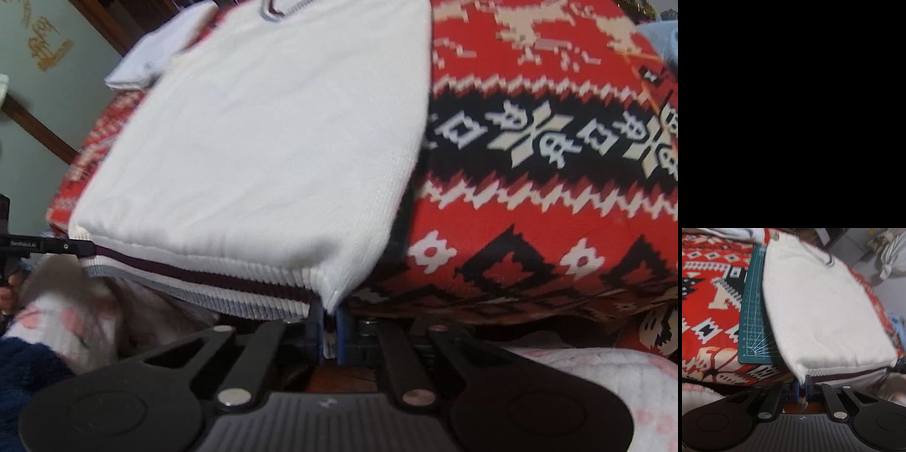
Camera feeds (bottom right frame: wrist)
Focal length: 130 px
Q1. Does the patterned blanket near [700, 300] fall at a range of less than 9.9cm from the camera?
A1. No.

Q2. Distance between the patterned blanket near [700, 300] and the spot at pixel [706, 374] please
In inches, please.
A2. About 3.7in.

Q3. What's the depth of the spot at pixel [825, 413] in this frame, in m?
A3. About 0.059m.

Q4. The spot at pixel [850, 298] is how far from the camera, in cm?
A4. About 33.3cm.

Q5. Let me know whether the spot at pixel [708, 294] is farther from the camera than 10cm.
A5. Yes.

